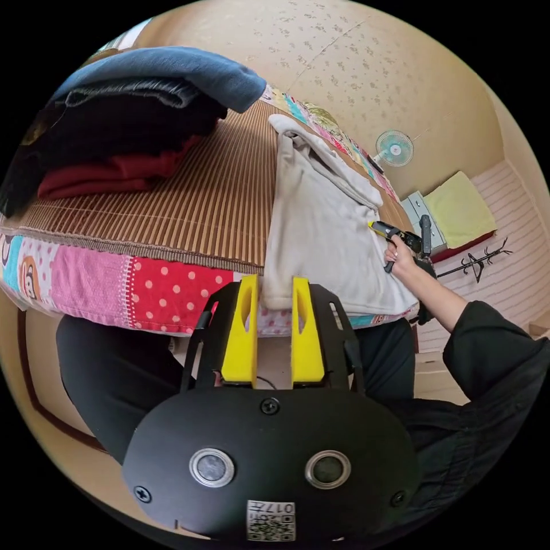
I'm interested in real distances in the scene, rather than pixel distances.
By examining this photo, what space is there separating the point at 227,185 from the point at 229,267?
0.164 meters

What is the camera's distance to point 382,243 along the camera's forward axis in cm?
48.5

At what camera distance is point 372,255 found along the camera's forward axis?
41.9 centimetres

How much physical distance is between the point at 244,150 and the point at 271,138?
0.185 m

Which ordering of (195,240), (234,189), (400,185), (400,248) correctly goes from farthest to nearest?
(400,185), (400,248), (234,189), (195,240)

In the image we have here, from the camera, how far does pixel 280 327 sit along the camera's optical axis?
0.873 ft

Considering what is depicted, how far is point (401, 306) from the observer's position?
41.4cm

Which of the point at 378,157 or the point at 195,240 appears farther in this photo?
the point at 378,157

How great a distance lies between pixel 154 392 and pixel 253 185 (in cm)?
37.1

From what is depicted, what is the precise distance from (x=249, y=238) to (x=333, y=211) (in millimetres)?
265

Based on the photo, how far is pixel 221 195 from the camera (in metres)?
0.240

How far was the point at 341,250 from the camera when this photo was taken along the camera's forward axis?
0.345 m

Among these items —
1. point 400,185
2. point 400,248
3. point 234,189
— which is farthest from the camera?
point 400,185

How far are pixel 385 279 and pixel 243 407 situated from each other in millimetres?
506

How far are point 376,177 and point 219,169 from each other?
1574 mm

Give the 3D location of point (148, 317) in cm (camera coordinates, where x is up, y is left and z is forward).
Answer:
(-4.5, 16.1, 16.2)

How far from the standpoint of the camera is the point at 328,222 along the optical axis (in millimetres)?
353

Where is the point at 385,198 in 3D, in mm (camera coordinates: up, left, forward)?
(644, -842, 993)

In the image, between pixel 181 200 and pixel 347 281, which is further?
pixel 347 281

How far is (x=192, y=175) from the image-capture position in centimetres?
22.8

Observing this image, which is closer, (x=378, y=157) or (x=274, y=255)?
(x=274, y=255)

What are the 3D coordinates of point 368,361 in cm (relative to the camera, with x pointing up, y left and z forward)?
(-30.2, -34.7, 51.1)

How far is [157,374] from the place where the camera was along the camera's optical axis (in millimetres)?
158
